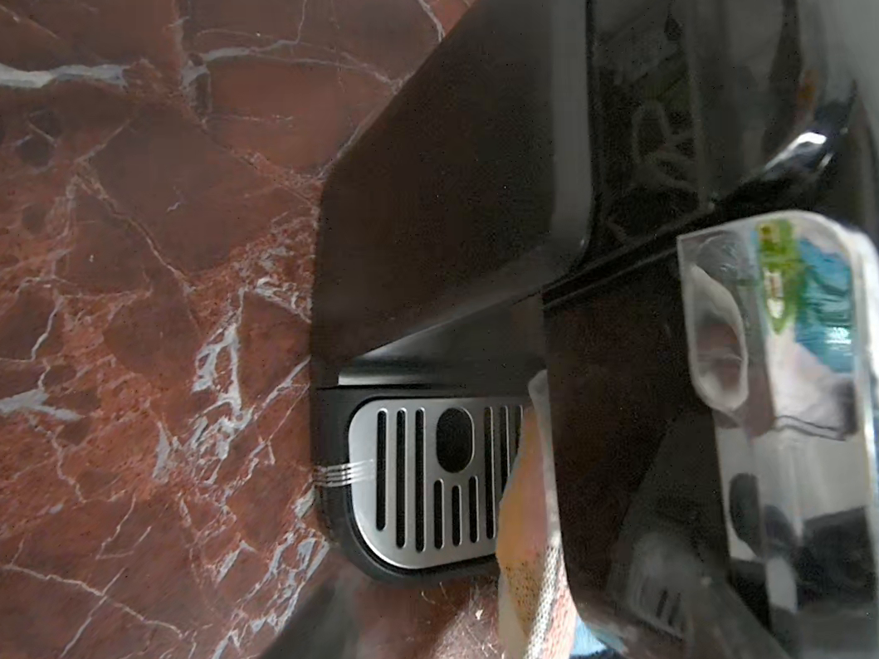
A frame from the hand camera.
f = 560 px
The gripper's remaining advance to be level with the drip tray at (435, 474) is 13 cm.
The side of the gripper that the drip tray at (435, 474) is on is the left.
